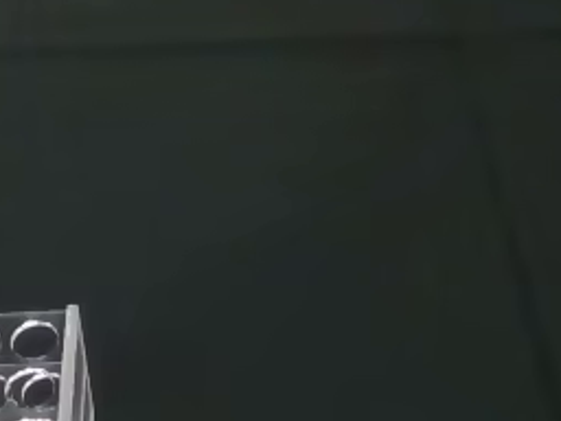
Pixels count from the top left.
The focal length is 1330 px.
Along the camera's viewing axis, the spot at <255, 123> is 74.8 cm out.
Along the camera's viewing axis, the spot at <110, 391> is 61.9 cm out.
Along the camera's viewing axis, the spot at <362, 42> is 80.1 cm out.
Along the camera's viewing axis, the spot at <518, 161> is 73.0 cm out.
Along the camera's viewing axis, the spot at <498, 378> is 62.7 cm out.
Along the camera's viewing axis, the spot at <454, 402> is 61.7 cm out.
